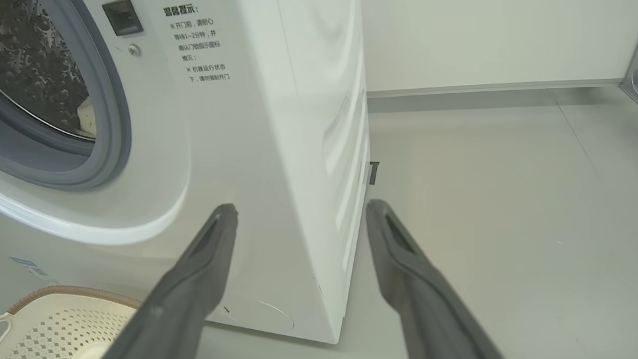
Farther one, the point at (606, 206) or the white panel at (509, 10)?
white panel at (509, 10)
Farther one, the point at (110, 308) or the point at (594, 162)?
point at (594, 162)
Farther one, the point at (330, 226) or the point at (255, 124)?
point at (330, 226)
Farther one, the point at (613, 55) or the point at (33, 316)?
point at (613, 55)
